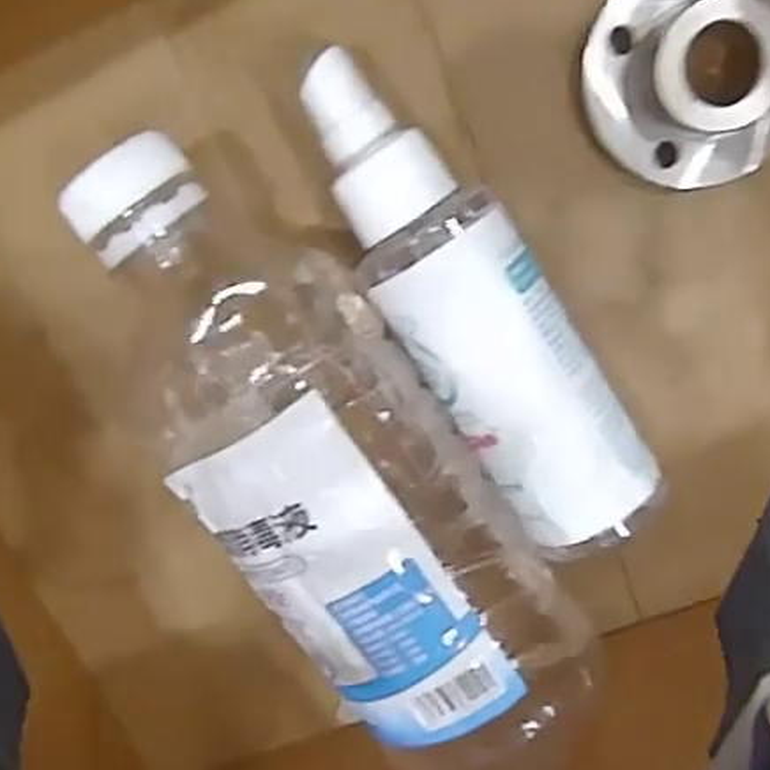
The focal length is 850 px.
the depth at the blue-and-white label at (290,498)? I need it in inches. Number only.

7.4

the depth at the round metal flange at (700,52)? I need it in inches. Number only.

7.6

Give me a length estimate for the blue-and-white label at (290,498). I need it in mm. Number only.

89

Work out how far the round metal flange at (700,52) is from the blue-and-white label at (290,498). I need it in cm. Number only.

13.9

